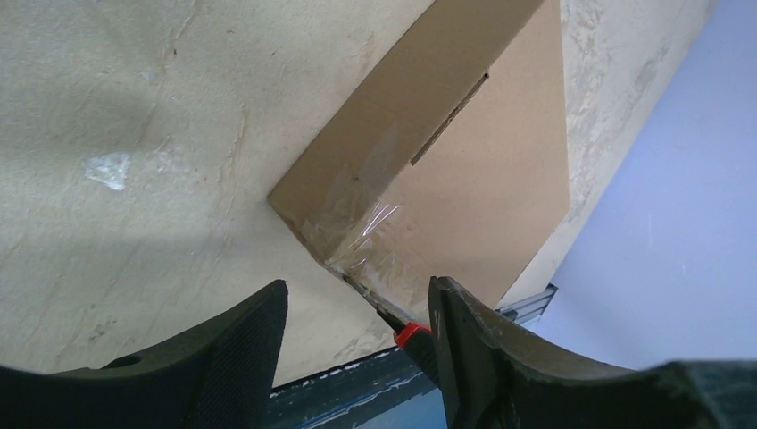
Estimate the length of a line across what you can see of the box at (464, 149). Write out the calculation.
Physical size ~ 17.7 cm
Opposite edges: (356, 281), (560, 33)
Apparent size = sqrt((560 - 356)**2 + (281 - 33)**2) = 321 px
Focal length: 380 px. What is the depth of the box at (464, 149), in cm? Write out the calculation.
Distance = focal length * physical size / apparent size = 380 * 17.7 / 321 = 21.0 cm
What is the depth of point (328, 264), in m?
0.178
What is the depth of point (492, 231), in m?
0.283
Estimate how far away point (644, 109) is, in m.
0.631
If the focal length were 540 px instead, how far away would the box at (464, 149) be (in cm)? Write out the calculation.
Distance = focal length * physical size / apparent size = 540 * 17.7 / 321 = 29.8 cm
